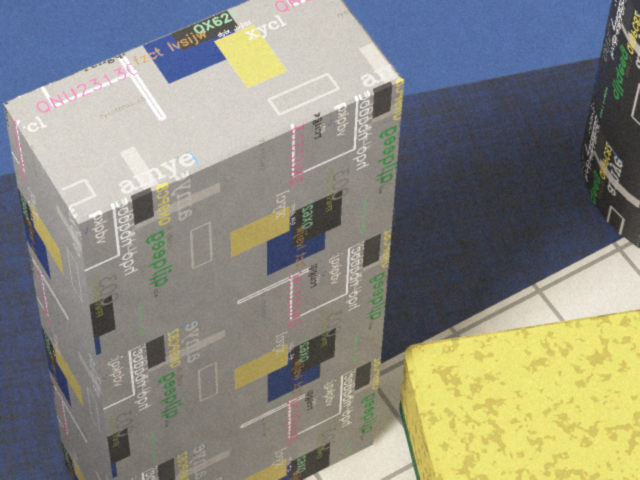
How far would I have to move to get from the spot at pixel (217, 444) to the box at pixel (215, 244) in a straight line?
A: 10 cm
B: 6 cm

A

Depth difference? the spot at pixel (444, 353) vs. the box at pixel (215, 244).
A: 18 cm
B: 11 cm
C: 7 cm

B

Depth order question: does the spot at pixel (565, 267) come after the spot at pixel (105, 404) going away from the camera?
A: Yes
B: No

A

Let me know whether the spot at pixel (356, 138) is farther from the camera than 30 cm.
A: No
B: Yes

B

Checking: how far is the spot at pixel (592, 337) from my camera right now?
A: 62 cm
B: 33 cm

A

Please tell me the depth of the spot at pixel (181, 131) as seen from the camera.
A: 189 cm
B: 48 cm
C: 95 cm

B

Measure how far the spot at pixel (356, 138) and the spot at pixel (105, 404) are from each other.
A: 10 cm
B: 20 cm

A

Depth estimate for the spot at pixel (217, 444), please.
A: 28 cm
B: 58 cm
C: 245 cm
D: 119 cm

B

